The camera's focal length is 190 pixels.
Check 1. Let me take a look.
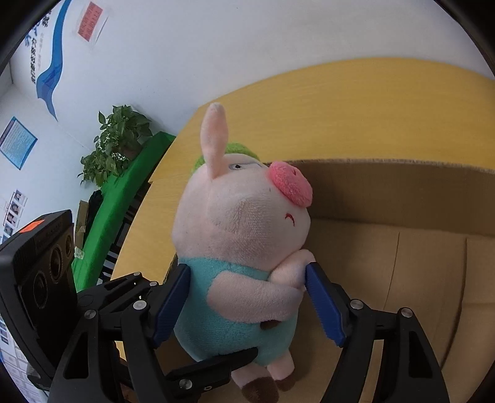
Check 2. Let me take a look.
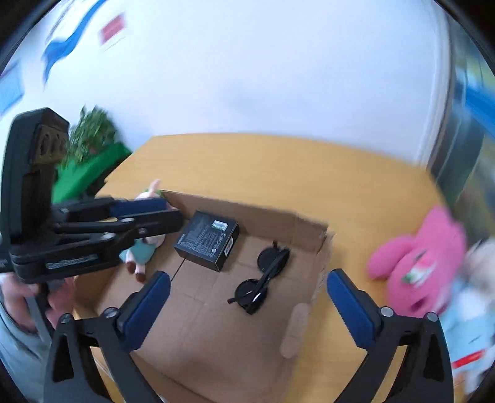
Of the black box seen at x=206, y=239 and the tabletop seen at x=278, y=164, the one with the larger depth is the tabletop.
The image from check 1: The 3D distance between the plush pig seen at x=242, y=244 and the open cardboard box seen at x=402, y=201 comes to 4 inches.
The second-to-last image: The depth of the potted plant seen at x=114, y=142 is 28 inches.
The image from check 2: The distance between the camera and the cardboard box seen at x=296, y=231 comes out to 13 inches.
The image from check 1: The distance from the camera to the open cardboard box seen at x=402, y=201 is 4 inches.
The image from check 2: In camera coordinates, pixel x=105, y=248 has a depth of 3 inches.
